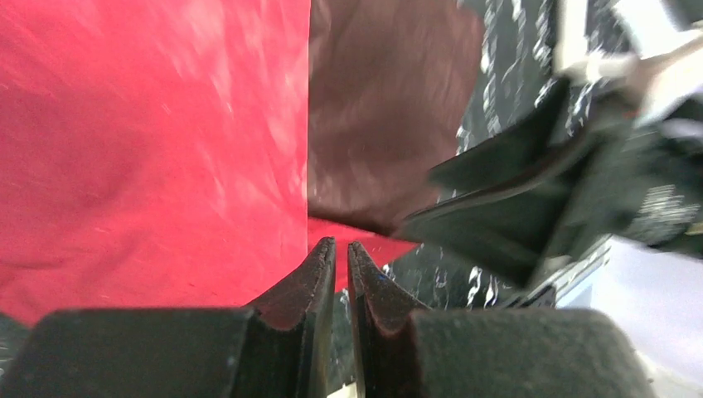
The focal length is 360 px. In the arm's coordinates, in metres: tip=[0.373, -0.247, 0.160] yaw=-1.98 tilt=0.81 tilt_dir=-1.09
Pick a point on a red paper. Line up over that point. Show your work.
Red paper: pixel (154, 87)
Where the gripper would land: (243, 186)
Gap right in the picture: about -0.047 m
Gap up in the picture: about 0.066 m
Picture right, in the arm's axes = (cos(yaw), sin(yaw)) = (cos(-1.98), sin(-1.98)) = (-0.398, -0.917)
Picture up, in the arm's axes = (-sin(yaw), cos(yaw)) = (0.917, -0.398)
Move = gap right * picture right + gap up * picture up = -0.047 * (-0.398, -0.917) + 0.066 * (0.917, -0.398) = (0.079, 0.017) m
Target = tip + move = (0.373, -0.247) + (0.079, 0.017) = (0.452, -0.230) m
Distance to move = sqrt(0.079^2 + 0.017^2) = 0.081 m
Lined up to begin with (within 0.02 m)? 0.081 >= 0.02, so no
